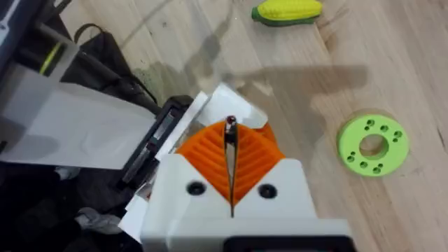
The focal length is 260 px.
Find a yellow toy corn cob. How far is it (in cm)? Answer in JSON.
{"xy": [287, 11], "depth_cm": 32.5}
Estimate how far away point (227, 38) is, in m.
0.382
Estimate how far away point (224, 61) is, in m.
0.390
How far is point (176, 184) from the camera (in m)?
0.116
